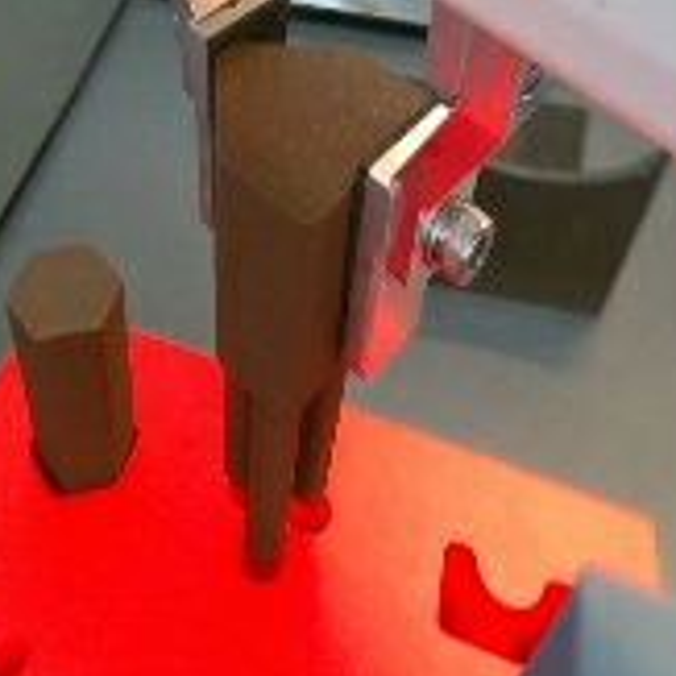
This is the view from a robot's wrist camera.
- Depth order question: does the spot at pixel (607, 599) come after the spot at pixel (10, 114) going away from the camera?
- Nope
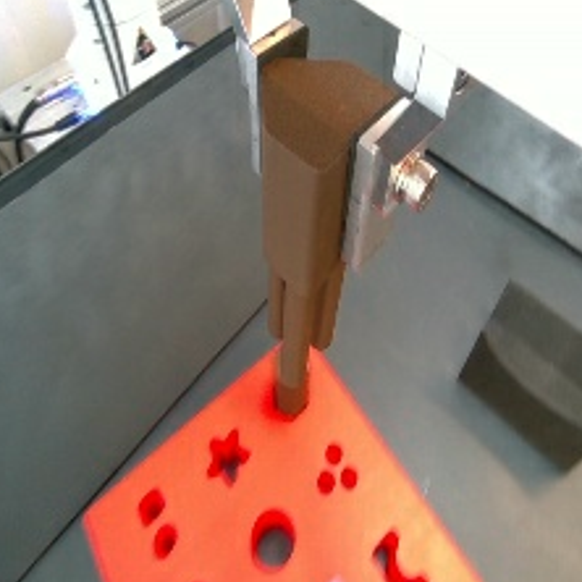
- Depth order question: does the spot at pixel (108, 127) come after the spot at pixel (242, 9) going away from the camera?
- Yep
